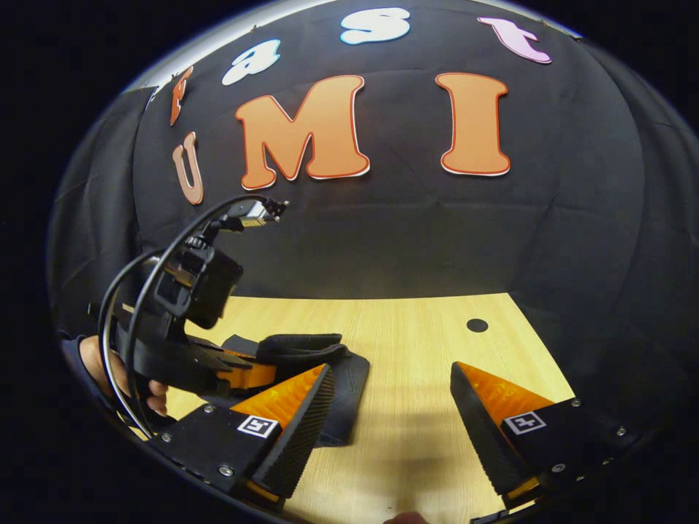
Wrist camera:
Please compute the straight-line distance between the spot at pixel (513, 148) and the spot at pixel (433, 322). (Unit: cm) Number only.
50.2
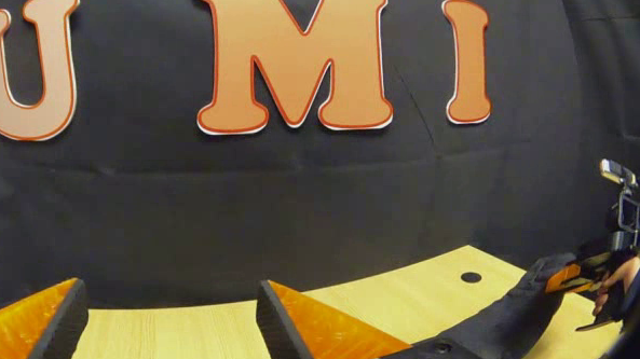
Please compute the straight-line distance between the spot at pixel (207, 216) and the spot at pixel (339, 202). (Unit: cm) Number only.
26.9
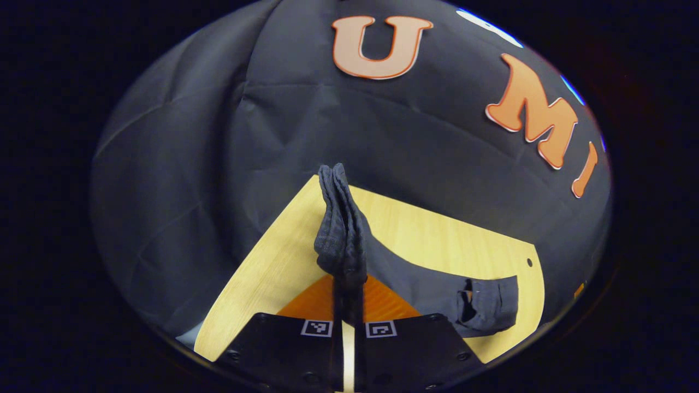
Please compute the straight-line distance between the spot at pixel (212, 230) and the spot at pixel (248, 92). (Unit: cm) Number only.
54.1
